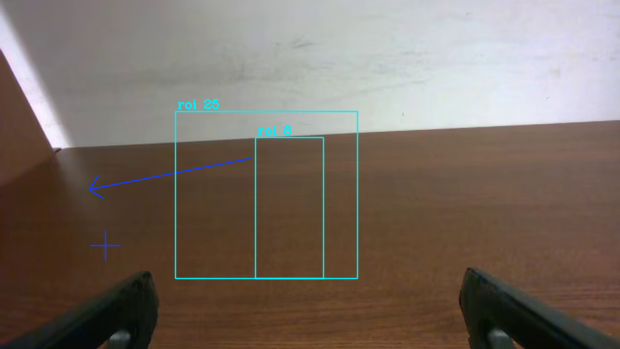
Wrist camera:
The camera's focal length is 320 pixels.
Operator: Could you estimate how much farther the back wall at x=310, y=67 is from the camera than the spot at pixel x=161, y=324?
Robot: 28.4 cm
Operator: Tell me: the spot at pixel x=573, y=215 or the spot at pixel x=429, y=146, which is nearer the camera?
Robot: the spot at pixel x=573, y=215
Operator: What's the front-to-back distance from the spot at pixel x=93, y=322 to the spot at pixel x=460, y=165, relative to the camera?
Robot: 42.5 cm
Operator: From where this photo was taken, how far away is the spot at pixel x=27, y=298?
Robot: 31.8 cm
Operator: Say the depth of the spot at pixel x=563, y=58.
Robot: 54.5 cm
